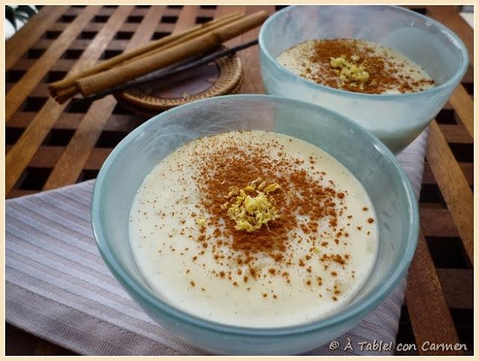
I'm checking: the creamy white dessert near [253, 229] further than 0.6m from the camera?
No
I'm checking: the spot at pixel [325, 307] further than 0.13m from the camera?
Yes
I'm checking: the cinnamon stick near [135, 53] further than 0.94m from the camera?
No
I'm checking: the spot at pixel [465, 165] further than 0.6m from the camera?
No
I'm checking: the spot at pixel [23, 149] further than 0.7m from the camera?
No
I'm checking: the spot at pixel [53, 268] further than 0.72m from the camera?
No
